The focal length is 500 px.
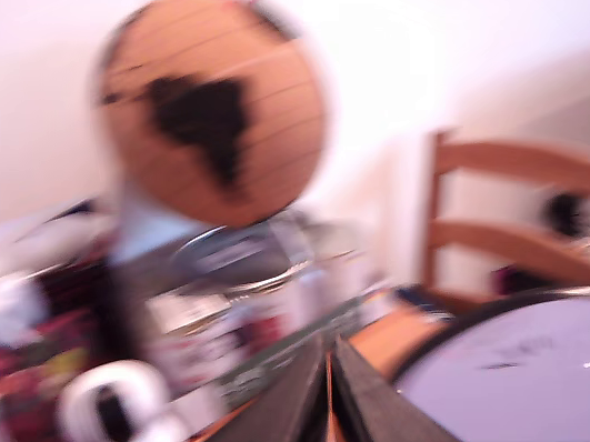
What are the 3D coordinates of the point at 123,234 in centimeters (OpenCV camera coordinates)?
(-23.3, 1.9, 69.4)

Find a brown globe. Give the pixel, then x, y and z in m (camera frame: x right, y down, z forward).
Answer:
(211, 106), at (-0.074, -0.103, 0.454)

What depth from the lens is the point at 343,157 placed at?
0.868m

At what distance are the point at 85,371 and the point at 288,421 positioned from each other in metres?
0.490

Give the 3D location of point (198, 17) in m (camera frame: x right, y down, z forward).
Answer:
(-0.088, -0.185, 0.466)

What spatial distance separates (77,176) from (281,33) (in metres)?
0.325

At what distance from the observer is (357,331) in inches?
25.89

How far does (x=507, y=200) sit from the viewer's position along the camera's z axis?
1183 mm

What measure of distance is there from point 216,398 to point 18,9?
47.6cm

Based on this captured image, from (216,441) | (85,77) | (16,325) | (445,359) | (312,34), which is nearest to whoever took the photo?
(216,441)

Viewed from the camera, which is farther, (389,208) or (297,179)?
(389,208)

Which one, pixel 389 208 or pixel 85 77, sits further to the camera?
pixel 389 208

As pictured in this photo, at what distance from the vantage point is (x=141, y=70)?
0.462 metres

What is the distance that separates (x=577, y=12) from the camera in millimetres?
1129

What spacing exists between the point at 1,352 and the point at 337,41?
2.038 feet

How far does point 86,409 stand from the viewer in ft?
1.518

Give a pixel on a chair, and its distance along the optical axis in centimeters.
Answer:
(525,213), 124.2 centimeters

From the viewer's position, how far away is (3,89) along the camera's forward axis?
57.2 cm

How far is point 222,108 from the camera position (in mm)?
456
